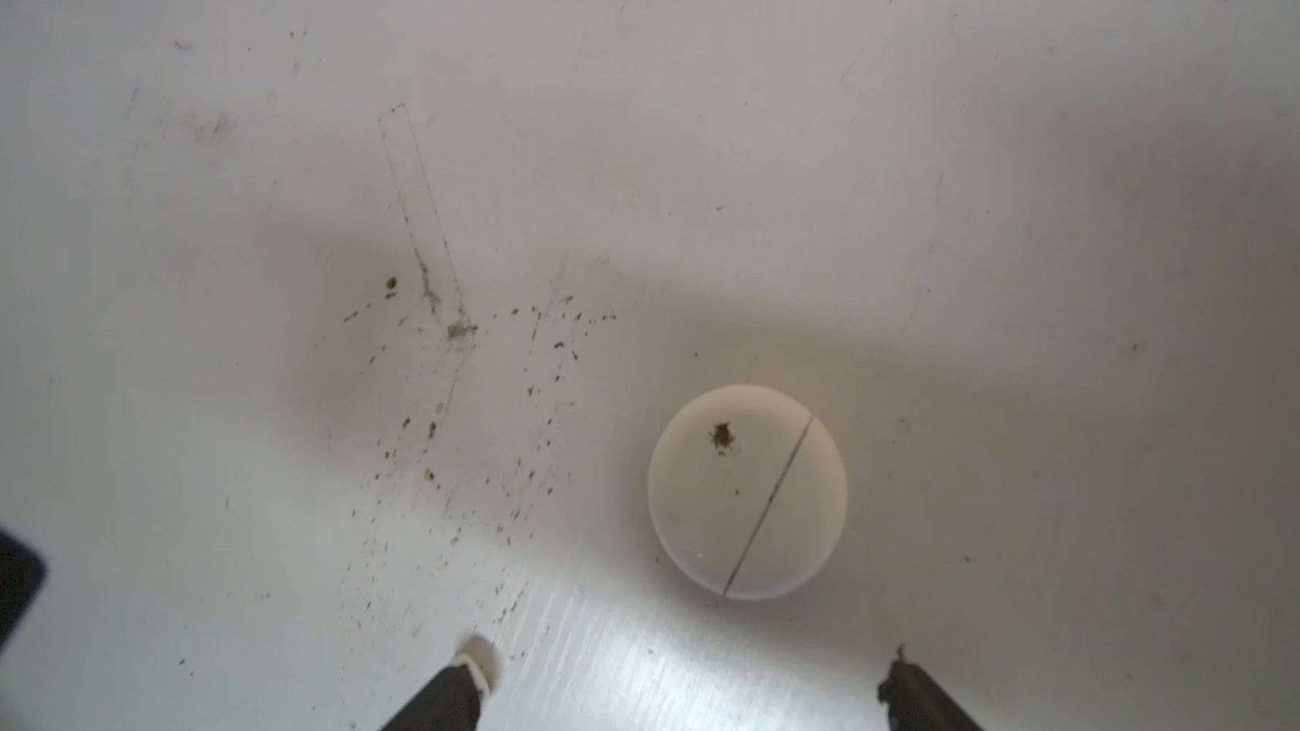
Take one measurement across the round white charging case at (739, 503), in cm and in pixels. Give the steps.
Physical size ~ 4.8 cm
Edge pixels: (690, 578), (804, 407)
Size in the image = sqrt((804 - 690)**2 + (578 - 407)**2) = 206 px
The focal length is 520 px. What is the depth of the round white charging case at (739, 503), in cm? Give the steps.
Distance = focal length * physical size / size in the image = 520 * 4.8 / 206 = 12.1 cm
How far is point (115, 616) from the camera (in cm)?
20.0
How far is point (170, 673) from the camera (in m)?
0.191
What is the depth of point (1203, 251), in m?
0.122
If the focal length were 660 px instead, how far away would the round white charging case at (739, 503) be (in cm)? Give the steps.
Distance = focal length * physical size / size in the image = 660 * 4.8 / 206 = 15.4 cm
